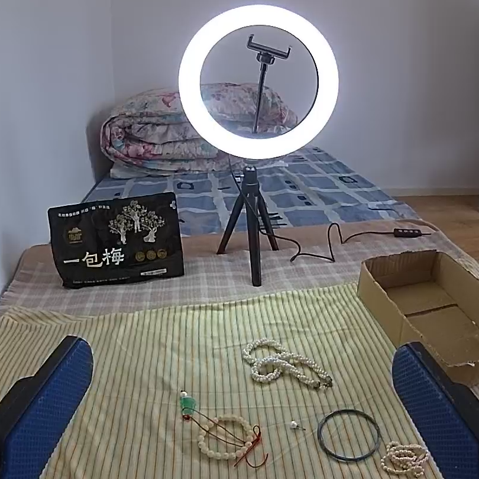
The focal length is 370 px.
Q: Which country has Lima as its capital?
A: Peru
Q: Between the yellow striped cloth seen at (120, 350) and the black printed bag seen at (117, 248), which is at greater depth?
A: black printed bag
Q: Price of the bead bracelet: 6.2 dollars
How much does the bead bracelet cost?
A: The bead bracelet costs 6.2 dollars.
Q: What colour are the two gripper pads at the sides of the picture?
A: They are blue with black edges.
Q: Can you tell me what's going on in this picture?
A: A robot gripper's view shows beaded jewellery on a striped cloth, with a black printed bag, a cardboard box and a lit lamp on a tripod in front of a bed.
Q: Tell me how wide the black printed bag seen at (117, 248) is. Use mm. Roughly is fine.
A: 150
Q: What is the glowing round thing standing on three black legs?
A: It is a ring light on a small tripod, with a phone holder in the middle.
